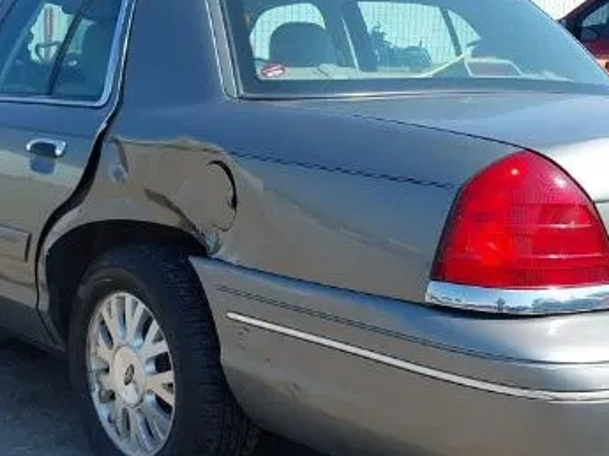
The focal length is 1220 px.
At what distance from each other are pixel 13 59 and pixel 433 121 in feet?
6.03

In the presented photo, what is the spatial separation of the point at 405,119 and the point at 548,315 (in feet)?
2.11

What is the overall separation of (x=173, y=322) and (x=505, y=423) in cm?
107

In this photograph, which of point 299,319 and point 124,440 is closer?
point 299,319

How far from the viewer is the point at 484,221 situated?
262cm

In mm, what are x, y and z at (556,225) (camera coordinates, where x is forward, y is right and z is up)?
(2632, 546, 5)

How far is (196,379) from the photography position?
10.6 ft

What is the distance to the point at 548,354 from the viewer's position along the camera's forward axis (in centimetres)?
254

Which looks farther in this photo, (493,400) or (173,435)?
(173,435)

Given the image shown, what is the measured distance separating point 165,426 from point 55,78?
1.22 metres

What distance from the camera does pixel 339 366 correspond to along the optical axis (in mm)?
2826

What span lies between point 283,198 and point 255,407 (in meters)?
0.56

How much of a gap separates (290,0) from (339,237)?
3.49 feet

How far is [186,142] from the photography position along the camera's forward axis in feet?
10.8

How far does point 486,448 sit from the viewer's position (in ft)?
8.56

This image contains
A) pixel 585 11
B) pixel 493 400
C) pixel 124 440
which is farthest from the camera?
pixel 585 11

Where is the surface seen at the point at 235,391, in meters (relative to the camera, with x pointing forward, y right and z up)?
(3.17, -0.18, -0.43)

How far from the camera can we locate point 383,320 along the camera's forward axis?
8.91ft

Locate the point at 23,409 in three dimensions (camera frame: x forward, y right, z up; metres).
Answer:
(4.32, -1.00, -0.64)

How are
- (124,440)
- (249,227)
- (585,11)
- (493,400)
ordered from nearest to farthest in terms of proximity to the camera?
(493,400)
(249,227)
(124,440)
(585,11)

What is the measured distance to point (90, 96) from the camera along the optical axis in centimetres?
372

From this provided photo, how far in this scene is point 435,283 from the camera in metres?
2.64
